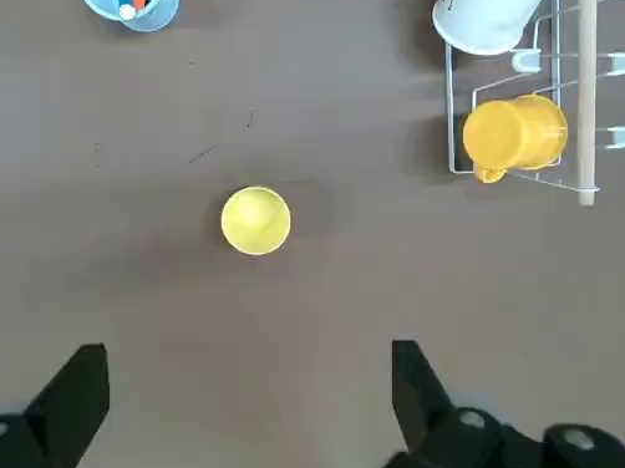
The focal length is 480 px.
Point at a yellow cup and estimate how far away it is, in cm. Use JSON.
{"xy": [521, 132], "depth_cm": 43.6}
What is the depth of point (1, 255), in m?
0.620
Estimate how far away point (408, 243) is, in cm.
61.6
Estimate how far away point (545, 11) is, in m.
0.571
